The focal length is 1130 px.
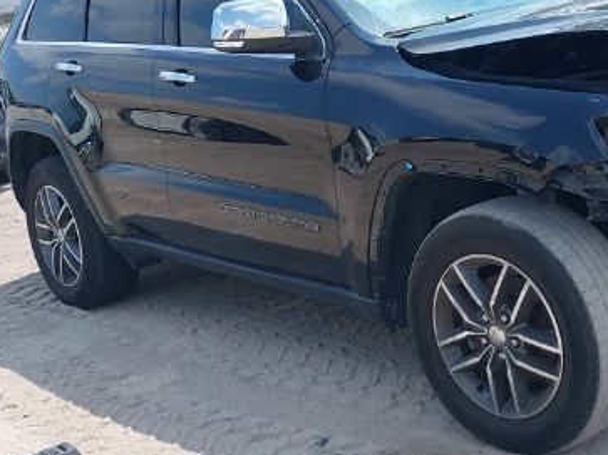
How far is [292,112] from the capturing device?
4.41 meters

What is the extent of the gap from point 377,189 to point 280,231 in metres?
0.70

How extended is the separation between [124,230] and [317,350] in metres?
1.26

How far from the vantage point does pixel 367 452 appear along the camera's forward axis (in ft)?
13.6

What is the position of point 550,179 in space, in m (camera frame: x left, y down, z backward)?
(-0.77, -0.15, -3.49)

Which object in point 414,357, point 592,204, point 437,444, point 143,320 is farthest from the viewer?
point 143,320

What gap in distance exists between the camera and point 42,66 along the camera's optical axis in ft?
20.2

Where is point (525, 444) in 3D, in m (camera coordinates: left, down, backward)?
(-0.74, 0.73, -3.77)

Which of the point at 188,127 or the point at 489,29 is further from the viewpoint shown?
the point at 188,127

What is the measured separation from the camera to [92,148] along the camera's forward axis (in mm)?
5796

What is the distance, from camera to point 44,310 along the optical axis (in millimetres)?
6597

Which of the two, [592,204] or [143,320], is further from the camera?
[143,320]

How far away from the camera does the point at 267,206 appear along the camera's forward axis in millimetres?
4694

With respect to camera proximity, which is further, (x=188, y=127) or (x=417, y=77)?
(x=188, y=127)

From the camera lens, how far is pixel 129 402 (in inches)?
197

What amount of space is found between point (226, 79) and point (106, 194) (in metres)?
1.32

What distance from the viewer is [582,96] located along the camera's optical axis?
3.39 meters

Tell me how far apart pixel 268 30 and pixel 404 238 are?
2.96 ft

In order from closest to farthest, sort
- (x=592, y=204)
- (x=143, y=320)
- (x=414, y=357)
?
(x=592, y=204) → (x=414, y=357) → (x=143, y=320)

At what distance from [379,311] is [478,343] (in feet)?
1.77

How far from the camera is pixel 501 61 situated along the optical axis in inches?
147

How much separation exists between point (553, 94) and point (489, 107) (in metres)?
0.23

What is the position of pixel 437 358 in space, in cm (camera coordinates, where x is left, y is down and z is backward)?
(-47, 47, -399)
